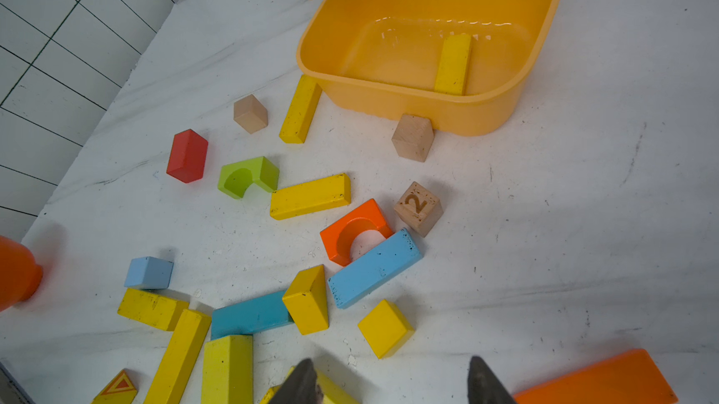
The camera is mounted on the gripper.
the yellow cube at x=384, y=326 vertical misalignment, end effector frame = 0.081 m down
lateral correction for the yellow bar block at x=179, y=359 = left
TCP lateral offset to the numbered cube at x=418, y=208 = 0.023 m to the right
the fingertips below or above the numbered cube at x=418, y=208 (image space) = below
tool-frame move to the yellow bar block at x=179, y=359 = 0.210 m to the left, then 0.158 m down, then 0.125 m forward
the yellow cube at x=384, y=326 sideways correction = 0.004 m to the left
